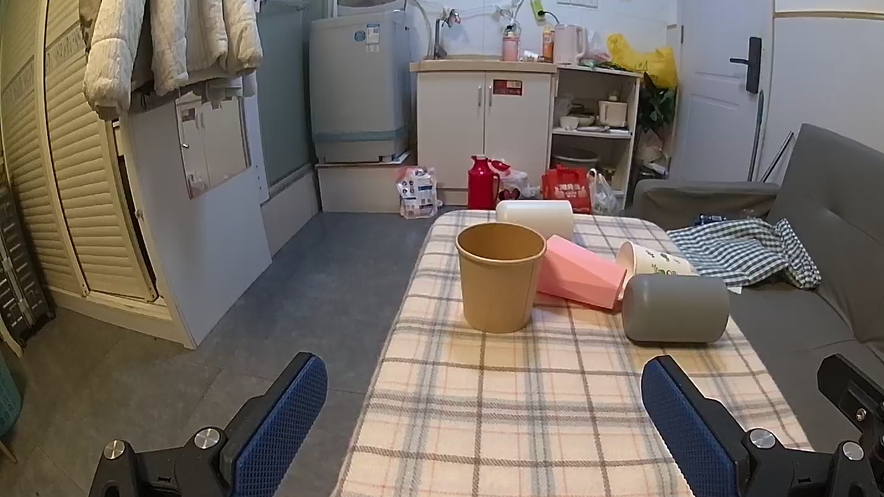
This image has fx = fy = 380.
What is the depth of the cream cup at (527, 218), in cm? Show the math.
Real size: about 10.5 cm
Edge pixels: (495, 217), (574, 221)
Size in pixels = sqrt((574 - 495)^2 + (221 - 217)^2) = 79 px
Depth = focal length * real size / size in pixels = 380 * 10.5 / 79 = 50.5 cm
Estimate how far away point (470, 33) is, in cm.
203.3
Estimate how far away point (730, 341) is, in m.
0.35
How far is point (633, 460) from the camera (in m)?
0.24
